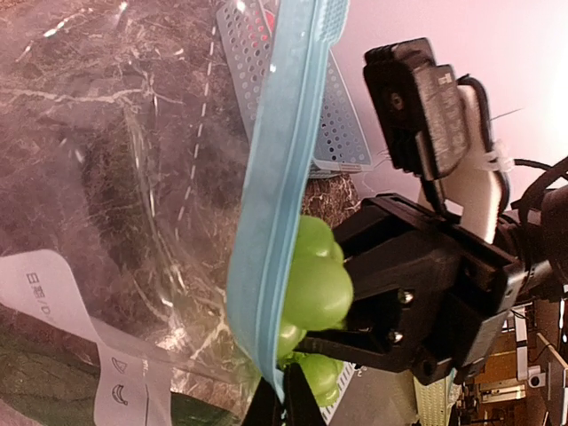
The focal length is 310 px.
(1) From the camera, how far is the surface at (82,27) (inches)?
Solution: 8.2 inches.
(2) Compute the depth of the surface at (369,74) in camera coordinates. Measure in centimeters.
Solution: 11.1 centimeters.
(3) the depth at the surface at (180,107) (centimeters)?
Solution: 29.1 centimeters.
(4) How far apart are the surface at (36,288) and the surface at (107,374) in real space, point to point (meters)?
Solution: 0.077 meters.
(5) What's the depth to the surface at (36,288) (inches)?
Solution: 5.9 inches.
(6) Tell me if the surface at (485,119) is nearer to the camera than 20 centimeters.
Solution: Yes.
